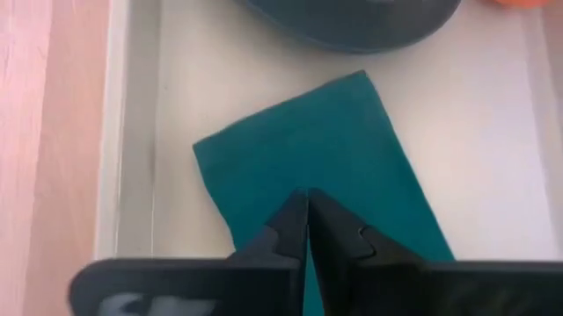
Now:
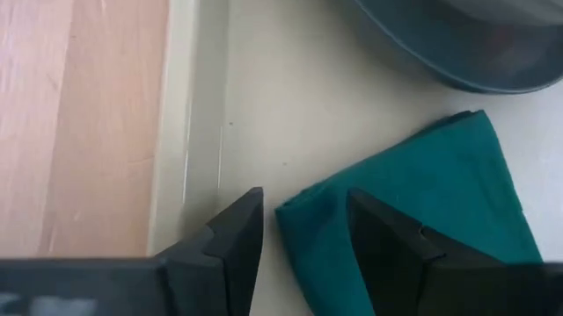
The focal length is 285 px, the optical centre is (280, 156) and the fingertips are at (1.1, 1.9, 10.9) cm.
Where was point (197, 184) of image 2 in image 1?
[136, 134]
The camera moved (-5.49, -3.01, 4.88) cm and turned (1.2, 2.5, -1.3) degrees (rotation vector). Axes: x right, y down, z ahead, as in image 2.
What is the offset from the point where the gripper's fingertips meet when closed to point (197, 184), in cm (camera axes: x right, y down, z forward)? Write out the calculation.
Match in image 1: (136, 134)
Lens distortion: small
Corrected for the turn = (136, 134) rotated by (-1.2, -2.5, 1.3) degrees = (121, 136)
Parallax in x = 121 − 197 = -76 px
Pixels from centre = 121 − 280 = -159 px
Depth = (focal length × move right − pixels from centre × move ahead) ÷ parallax = (285 × (-5.49) − (-159) × 4.88) ÷ (-76) = (-1564.65 − (-775.92)) ÷ (-76) = -788.73 ÷ (-76) = 10.4 cm
Right of the camera = (x − centre x) × depth ÷ focal length = (197 − 280) × 10.4 ÷ 285 = -3.0 cm
Down from the camera = (y − centre y) × depth ÷ focal length = (184 − 156) × 10.4 ÷ 285 = 1.0 cm
Offset = (right, down, depth) − fingertips = (-3.0, 1.0, 10.4) − (1.1, 1.9, 10.9) = (-4.1, -0.9, -0.5) cm
Would closing now pinch that exact spot? maybe
